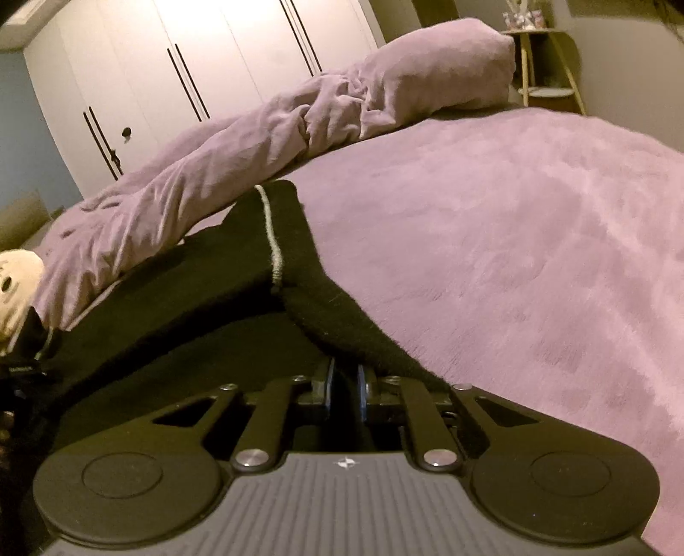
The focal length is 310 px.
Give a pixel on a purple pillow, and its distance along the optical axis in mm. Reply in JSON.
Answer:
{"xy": [444, 72], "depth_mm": 437}

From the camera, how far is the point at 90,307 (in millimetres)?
499

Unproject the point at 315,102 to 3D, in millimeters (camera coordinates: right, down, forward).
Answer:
(-61, -363, 555)

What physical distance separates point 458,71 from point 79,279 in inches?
32.70

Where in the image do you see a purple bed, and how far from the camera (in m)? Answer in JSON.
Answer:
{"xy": [534, 239], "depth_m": 0.186}

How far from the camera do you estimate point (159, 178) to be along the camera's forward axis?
0.544m

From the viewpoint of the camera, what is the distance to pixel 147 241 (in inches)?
20.99

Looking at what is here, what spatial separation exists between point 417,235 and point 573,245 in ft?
0.390

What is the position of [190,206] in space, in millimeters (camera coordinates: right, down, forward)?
(-297, -150, 541)

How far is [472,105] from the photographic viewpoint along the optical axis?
483mm

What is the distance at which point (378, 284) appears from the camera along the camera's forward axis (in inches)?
8.47

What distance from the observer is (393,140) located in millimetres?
474

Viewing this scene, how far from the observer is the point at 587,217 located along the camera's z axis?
17.7cm

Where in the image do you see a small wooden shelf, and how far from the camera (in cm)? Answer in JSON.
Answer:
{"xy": [546, 64], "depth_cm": 147.3}

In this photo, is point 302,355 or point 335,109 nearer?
point 302,355

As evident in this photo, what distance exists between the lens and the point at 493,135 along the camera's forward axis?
0.366 metres

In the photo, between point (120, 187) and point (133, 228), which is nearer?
point (133, 228)

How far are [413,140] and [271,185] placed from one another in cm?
23.0

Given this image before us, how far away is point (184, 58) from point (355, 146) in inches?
74.60

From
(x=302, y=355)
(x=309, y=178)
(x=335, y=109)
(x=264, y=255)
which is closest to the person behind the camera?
(x=302, y=355)
